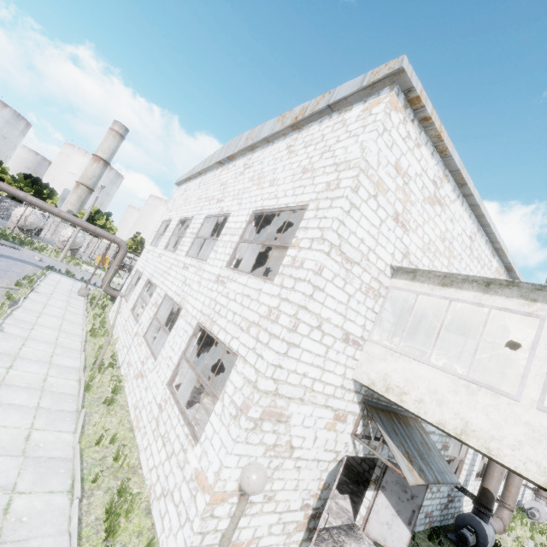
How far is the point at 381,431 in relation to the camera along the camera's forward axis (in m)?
6.57

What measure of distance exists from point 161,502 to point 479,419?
21.9ft

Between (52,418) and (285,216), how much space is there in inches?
582

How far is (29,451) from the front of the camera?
6172 mm

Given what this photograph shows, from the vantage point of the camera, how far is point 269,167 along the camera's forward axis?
9.56m

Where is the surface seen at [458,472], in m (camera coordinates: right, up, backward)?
(8.48, -9.11, -12.54)

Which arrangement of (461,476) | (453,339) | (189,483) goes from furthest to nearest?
1. (461,476)
2. (453,339)
3. (189,483)

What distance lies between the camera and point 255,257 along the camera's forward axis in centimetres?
2595

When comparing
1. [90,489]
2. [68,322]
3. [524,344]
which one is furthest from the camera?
[68,322]

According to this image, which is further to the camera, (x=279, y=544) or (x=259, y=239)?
(x=259, y=239)

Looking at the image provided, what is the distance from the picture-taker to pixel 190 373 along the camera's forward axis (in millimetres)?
14469

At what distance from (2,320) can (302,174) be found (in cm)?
1346

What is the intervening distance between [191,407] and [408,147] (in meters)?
11.5

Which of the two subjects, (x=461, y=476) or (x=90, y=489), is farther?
(x=461, y=476)

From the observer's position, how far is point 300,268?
19.4 ft

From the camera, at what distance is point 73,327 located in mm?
14422

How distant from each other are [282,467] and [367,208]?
19.8 ft

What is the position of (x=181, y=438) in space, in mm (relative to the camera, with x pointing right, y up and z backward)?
(-2170, -3907, -6461)

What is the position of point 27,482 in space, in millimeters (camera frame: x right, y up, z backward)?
(-4927, -4190, -5484)

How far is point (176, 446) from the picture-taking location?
6.48 metres

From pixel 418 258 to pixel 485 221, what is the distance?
381 centimetres

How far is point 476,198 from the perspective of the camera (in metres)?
8.62
